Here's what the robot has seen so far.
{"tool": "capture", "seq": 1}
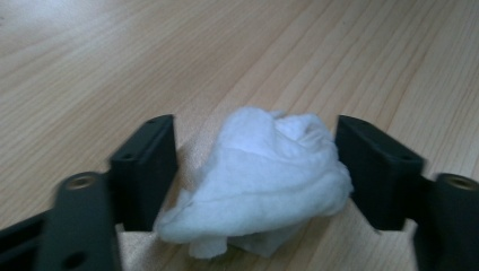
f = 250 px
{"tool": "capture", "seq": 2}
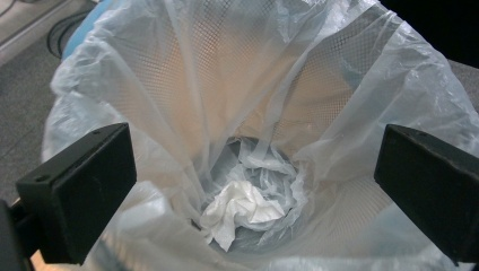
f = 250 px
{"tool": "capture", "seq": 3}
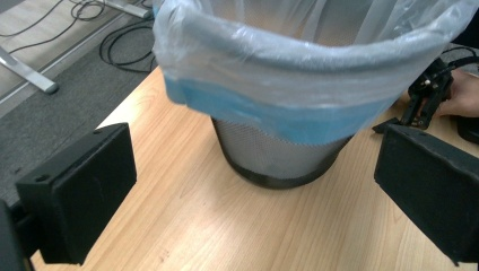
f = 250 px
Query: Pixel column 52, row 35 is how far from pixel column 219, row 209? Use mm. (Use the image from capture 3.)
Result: Around 1880mm.
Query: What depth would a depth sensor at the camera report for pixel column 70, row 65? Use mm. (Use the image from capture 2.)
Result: Around 135mm.
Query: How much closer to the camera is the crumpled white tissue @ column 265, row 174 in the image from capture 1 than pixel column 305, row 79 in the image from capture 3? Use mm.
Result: 68mm.
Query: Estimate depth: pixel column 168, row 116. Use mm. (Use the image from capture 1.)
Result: Around 92mm.
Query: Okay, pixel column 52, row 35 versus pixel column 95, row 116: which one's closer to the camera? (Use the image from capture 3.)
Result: Pixel column 95, row 116.
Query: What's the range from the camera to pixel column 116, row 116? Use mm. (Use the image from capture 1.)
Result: Around 118mm.
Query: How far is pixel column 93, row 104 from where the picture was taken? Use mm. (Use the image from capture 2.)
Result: Around 138mm.
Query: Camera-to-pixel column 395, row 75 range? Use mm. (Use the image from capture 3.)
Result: Around 138mm.
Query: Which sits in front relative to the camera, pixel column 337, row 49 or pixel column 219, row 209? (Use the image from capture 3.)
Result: Pixel column 337, row 49.
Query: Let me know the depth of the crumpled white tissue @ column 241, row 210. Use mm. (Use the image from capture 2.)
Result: Around 334mm.
